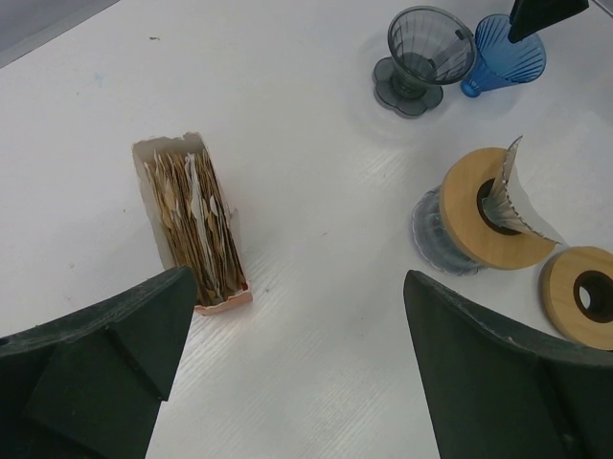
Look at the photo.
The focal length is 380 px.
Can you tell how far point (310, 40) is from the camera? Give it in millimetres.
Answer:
~495 mm.
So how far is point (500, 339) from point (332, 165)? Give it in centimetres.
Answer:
~38.9 cm.
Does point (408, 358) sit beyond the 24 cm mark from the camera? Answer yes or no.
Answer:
Yes.
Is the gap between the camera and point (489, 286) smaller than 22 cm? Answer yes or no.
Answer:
No.
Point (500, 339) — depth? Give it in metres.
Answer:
~0.078 m.
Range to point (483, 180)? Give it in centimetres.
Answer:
~35.3 cm.
